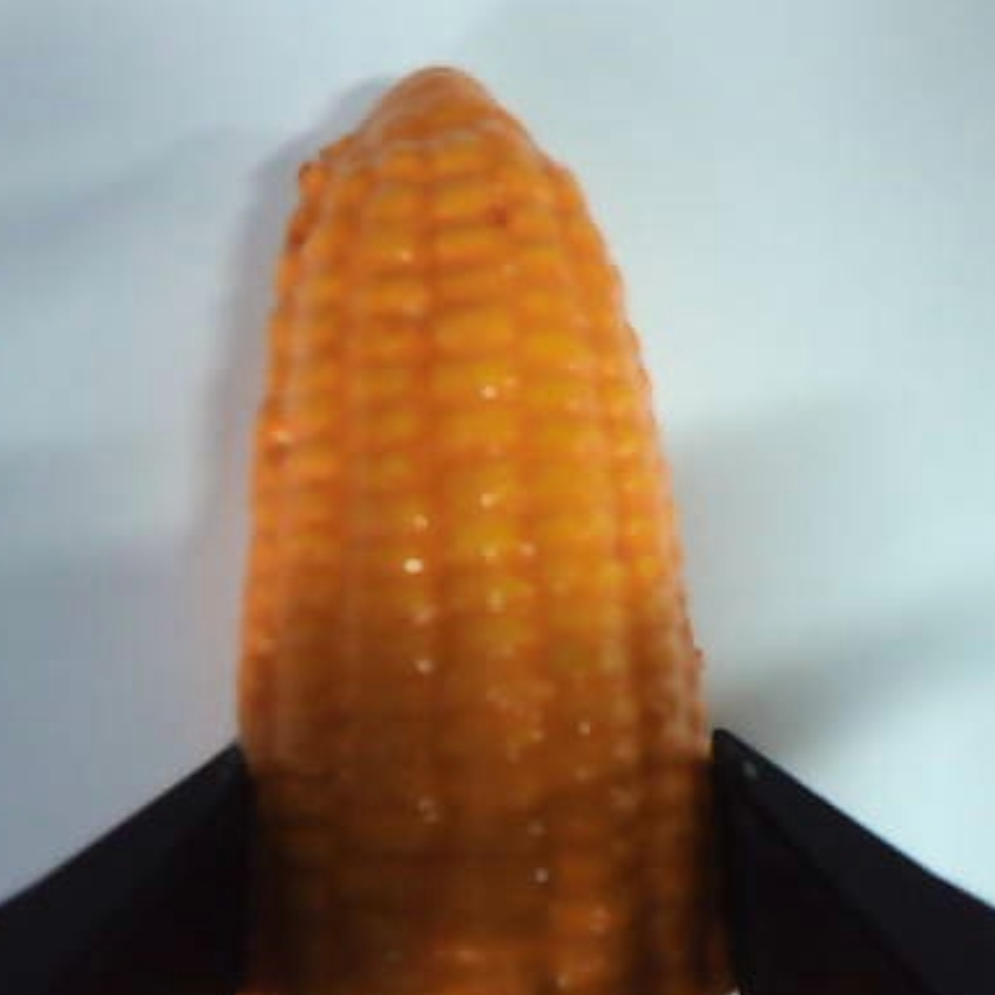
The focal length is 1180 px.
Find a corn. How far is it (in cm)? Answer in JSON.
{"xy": [492, 957], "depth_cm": 10.2}
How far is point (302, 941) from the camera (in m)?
0.109
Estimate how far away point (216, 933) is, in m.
0.109
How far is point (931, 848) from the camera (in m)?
0.166
